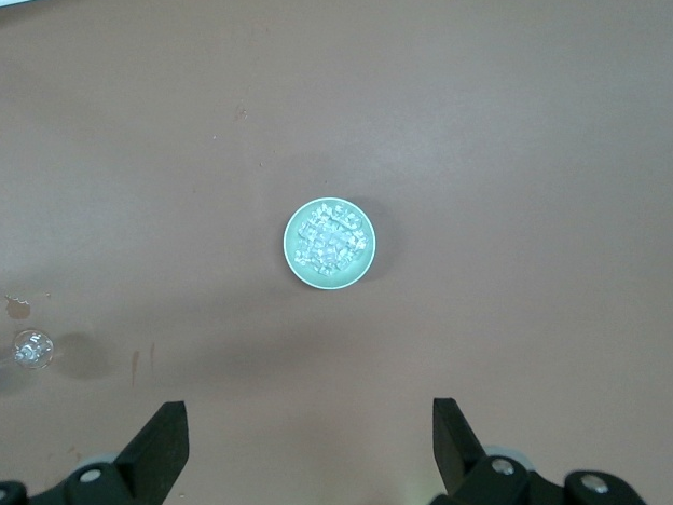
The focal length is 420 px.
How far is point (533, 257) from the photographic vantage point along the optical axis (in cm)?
64.5

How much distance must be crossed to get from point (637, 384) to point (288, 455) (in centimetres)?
58.3

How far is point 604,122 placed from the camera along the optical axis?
0.618m

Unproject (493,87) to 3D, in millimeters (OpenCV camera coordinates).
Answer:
(234, -246, 620)

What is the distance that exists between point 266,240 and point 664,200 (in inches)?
24.12

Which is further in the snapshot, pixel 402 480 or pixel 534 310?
pixel 402 480

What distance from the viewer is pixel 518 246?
64.5 centimetres

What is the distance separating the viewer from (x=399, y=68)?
623mm

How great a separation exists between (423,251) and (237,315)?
31.4cm

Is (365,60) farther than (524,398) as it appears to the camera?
No

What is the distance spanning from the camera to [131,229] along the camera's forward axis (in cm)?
66.9

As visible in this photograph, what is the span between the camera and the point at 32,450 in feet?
2.367

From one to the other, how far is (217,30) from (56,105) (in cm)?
28.0

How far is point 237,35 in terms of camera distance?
24.71 inches

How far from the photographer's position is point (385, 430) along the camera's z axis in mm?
689

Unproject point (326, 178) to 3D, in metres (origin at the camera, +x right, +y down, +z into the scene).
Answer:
(-0.016, -0.114, 0.647)

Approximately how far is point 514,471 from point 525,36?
0.673m

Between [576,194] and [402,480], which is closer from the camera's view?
[576,194]

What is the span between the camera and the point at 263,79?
0.634m

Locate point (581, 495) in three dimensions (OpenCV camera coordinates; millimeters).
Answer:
(55, 54, 91)

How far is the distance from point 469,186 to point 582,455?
0.485 metres
